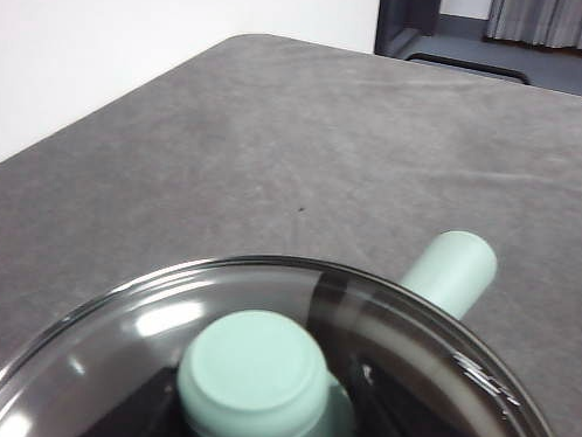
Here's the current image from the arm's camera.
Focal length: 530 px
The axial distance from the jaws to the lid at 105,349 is 4.1 cm.
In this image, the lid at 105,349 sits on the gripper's left.
